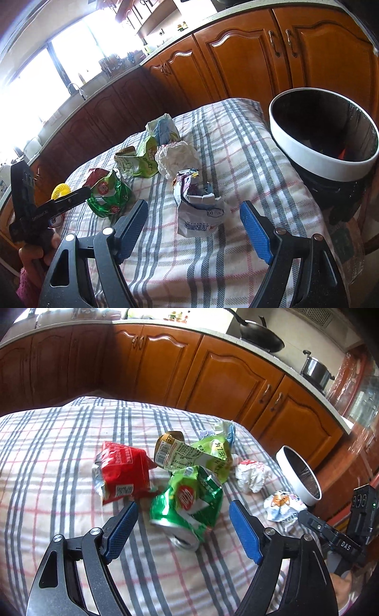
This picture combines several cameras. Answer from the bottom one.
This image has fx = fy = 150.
The camera is separated from the crushed green can at [186, 509] by 13.6 cm.
The camera is separated from the flattened light green carton at [189, 454] by 19.7 cm.
The camera is separated from the spot at [278, 567] by 4.3 cm.
The camera is separated from the red snack bag at [122, 472] by 11.9 cm.
The camera is separated from the spot at [293, 423] by 56.1 cm.
The camera is separated from the spot at [124, 478] by 11.8 cm.
The spot at [269, 416] sits 61.7 cm from the camera.
When the spot at [147, 428] and the spot at [164, 444] are compared by camera distance, the farther is the spot at [147, 428].
